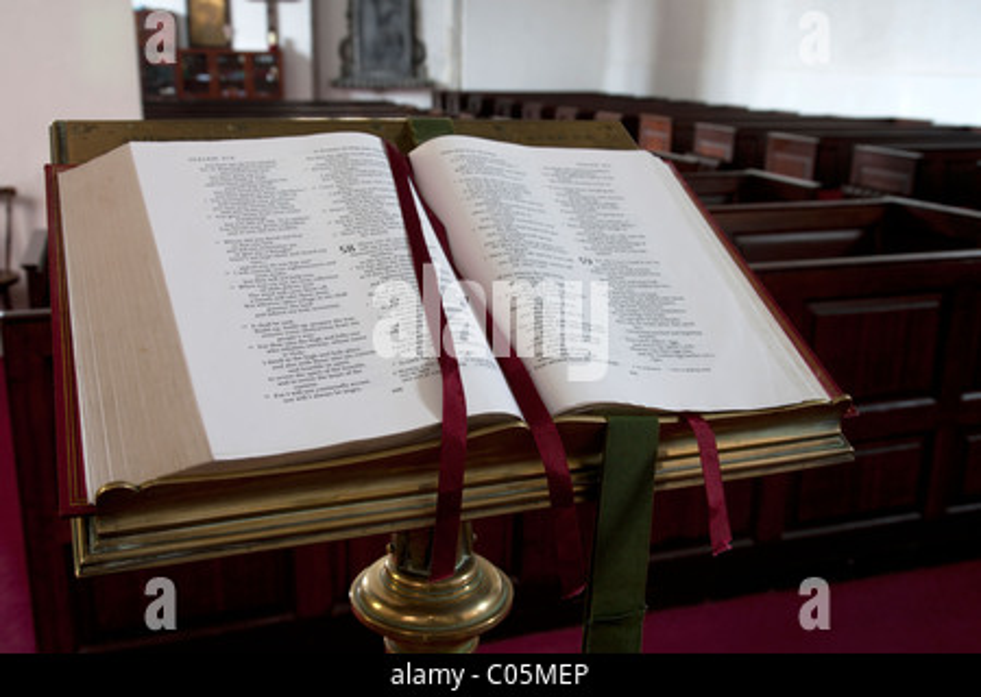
how long is the open book at pixel (341, 297) actually, not in the image
(in mm)
Answer:
482 millimeters
